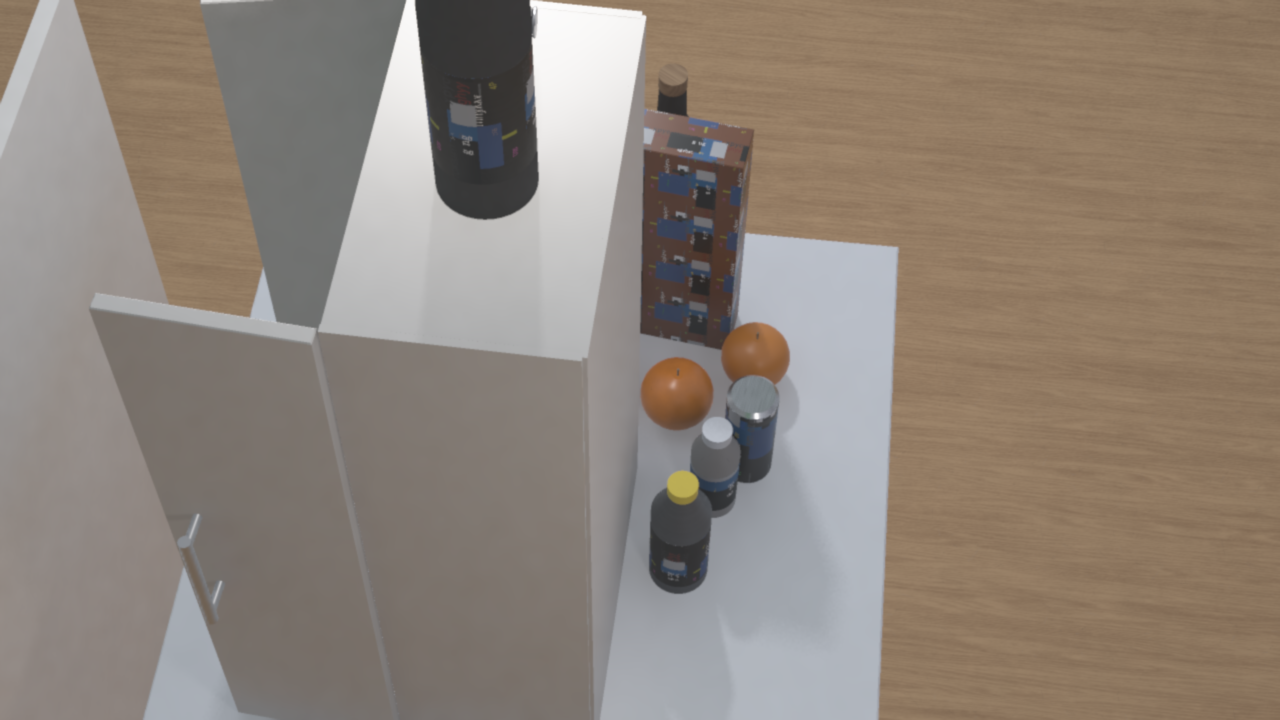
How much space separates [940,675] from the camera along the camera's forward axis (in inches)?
106.83

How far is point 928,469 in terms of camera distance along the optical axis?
9.504 feet

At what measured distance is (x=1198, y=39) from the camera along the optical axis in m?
3.38

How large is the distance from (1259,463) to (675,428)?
1173 mm

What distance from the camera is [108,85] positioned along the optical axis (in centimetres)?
329.4

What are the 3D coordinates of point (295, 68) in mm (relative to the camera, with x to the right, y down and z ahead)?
(-281, -237, 1632)

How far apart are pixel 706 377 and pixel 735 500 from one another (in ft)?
0.44

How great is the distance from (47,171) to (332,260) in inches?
16.60

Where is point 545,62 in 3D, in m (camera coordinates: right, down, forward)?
(-0.072, -0.227, 1.531)

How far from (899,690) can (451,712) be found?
0.97 m

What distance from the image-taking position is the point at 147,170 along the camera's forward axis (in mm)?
3194

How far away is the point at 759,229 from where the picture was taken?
3.14 meters

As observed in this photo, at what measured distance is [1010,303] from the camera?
306.5 cm

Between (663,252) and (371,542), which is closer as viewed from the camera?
(371,542)

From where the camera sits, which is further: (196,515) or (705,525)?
(705,525)

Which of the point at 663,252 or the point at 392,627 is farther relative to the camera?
the point at 663,252

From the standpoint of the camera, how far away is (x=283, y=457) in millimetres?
1520
